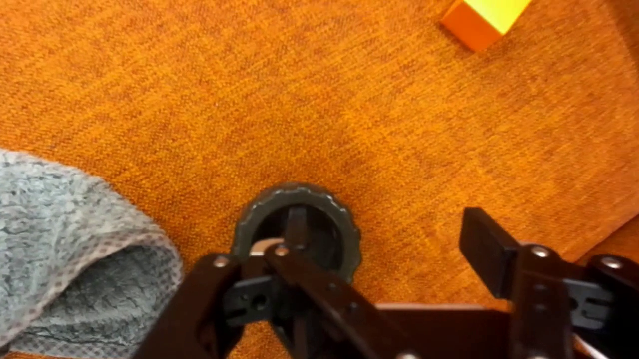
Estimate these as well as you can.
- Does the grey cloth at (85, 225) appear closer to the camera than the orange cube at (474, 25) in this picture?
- Yes.
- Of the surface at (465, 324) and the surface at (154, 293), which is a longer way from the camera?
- The surface at (154, 293).
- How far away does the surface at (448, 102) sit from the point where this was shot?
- Around 19.4 cm.
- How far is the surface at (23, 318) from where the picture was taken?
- Around 12.9 cm.
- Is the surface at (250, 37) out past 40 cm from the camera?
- No.
